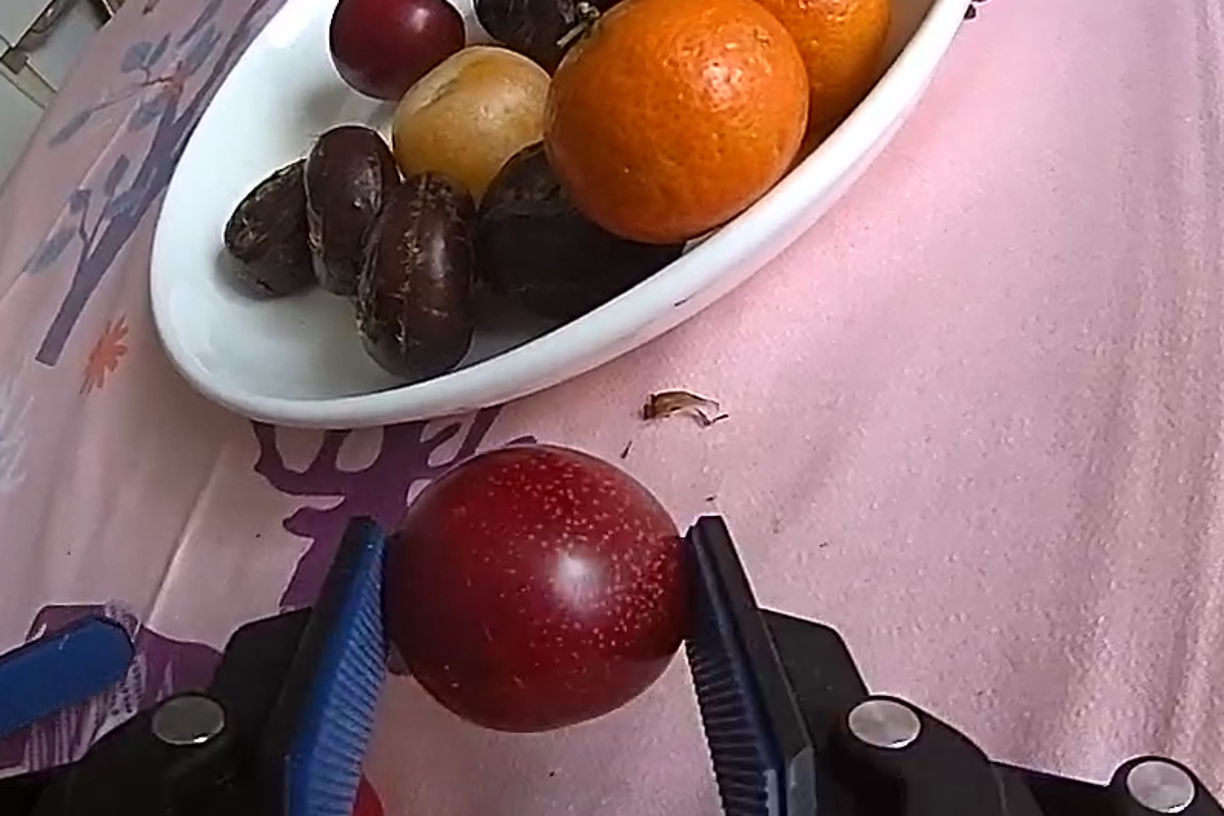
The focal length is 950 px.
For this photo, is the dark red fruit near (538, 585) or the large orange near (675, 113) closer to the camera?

the dark red fruit

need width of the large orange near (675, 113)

0.044 metres

